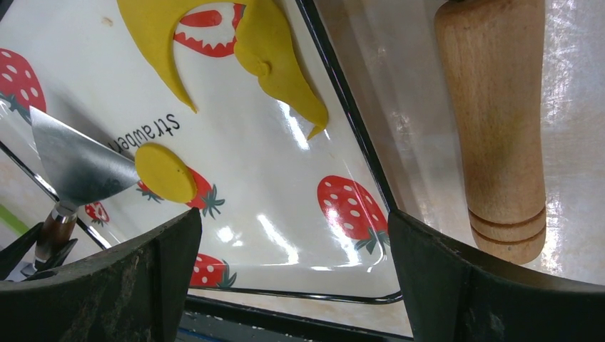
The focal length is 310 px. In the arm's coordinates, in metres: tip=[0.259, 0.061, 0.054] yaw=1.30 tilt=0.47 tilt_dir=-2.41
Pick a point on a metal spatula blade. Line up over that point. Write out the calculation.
Metal spatula blade: pixel (91, 172)
Where the gripper would land: (322, 172)
Gap right in the image: about -0.202 m
Gap up in the image: about -0.050 m
Image right, in the arm's axes = (cos(yaw), sin(yaw)) = (cos(1.30), sin(1.30)) = (0.267, 0.964)
Image up, in the arm's axes = (-sin(yaw), cos(yaw)) = (-0.964, 0.267)
Move = gap right * image right + gap up * image up = -0.202 * (0.267, 0.964) + (-0.050) * (-0.964, 0.267) = (-0.006, -0.208) m
New position = tip + move = (0.259, 0.061) + (-0.006, -0.208) = (0.253, -0.147) m
Distance to move = sqrt((-0.006)^2 + (-0.208)^2) = 0.208 m
Lined up already (within 0.02 m)? 0.208 >= 0.02, so no
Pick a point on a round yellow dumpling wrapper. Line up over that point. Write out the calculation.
Round yellow dumpling wrapper: pixel (163, 170)
Where the gripper would land: (322, 172)
Gap right in the image: about -0.125 m
Gap up in the image: about -0.032 m
Image right, in the arm's axes = (cos(yaw), sin(yaw)) = (cos(1.30), sin(1.30)) = (0.267, 0.964)
Image up, in the arm's axes = (-sin(yaw), cos(yaw)) = (-0.964, 0.267)
Move = gap right * image right + gap up * image up = -0.125 * (0.267, 0.964) + (-0.032) * (-0.964, 0.267) = (-0.003, -0.129) m
New position = tip + move = (0.259, 0.061) + (-0.003, -0.129) = (0.256, -0.068) m
Distance to move = sqrt((-0.003)^2 + (-0.129)^2) = 0.129 m
Lined up already (within 0.02 m)? 0.129 >= 0.02, so no
